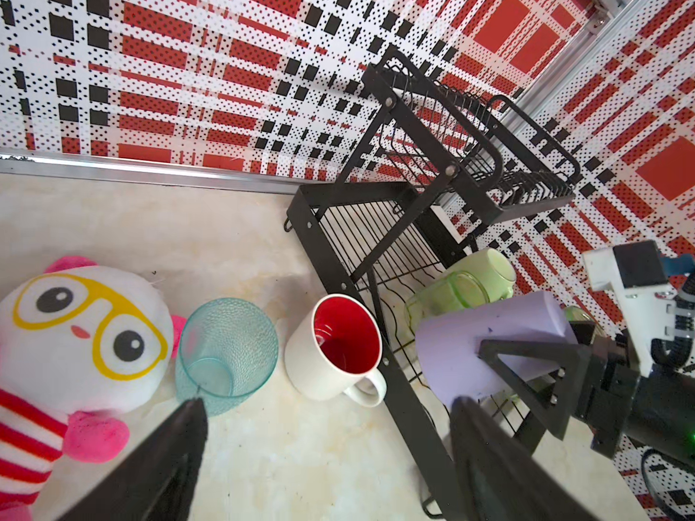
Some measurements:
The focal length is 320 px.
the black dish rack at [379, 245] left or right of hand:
right
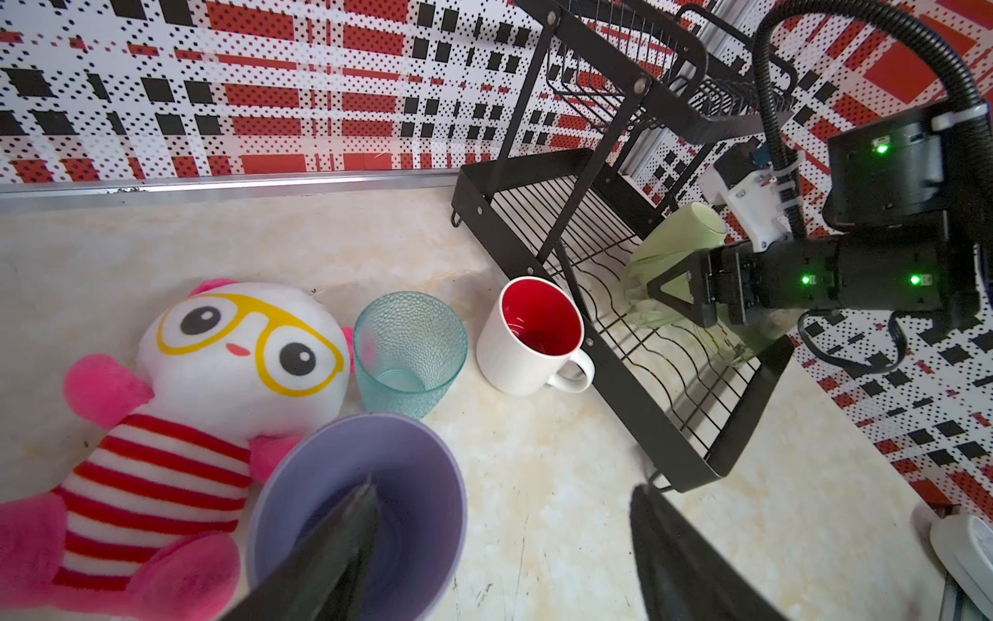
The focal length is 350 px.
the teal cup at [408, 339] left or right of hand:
left
